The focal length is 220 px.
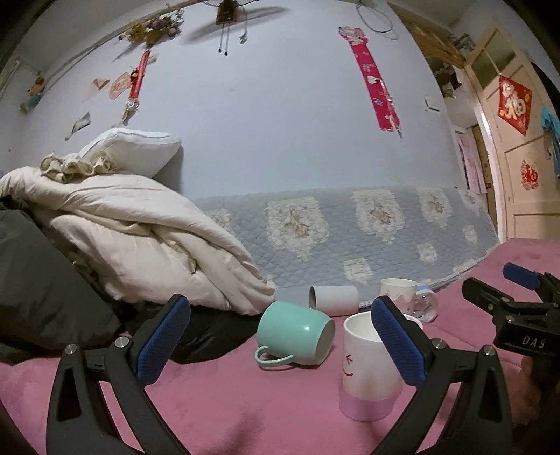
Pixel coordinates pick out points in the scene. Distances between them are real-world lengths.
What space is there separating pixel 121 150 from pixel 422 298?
30.13 inches

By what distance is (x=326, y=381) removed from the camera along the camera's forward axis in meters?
0.223

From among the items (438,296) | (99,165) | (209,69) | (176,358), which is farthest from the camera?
(209,69)

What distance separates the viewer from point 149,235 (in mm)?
338

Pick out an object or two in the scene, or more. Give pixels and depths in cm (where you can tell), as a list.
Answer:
- pillow [133,152]: 42.9 cm
- mint green mug [295,334]: 25.9 cm
- door [517,147]
- white cup [334,298]: 44.8 cm

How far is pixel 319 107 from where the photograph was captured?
75.0cm

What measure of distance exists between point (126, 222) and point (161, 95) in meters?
0.782

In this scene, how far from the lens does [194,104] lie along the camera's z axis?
72.8 centimetres

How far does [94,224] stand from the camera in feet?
0.876

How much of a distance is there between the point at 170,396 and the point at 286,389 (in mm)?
144

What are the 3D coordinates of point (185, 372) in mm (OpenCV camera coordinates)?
(-135, 202, 244)

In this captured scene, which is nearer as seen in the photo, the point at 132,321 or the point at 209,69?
the point at 132,321

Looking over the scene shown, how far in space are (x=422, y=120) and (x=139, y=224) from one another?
1.181 metres

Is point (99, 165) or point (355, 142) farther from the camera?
point (355, 142)

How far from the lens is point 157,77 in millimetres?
715

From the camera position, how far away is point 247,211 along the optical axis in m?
0.654

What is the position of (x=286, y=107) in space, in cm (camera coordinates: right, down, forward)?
(3.0, -49.8, 74.4)

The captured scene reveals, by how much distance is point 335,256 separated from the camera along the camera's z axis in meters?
0.620
